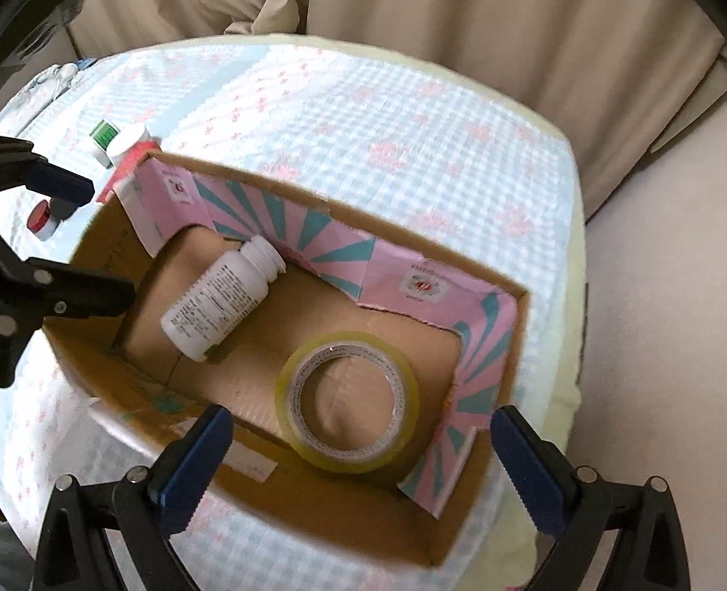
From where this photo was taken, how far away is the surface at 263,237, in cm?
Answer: around 23.4 cm
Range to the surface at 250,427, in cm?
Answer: around 21.0 cm
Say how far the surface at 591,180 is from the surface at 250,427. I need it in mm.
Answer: around 741 mm
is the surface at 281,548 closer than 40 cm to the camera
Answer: yes
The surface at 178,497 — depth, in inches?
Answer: around 2.2 in
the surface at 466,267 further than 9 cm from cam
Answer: yes
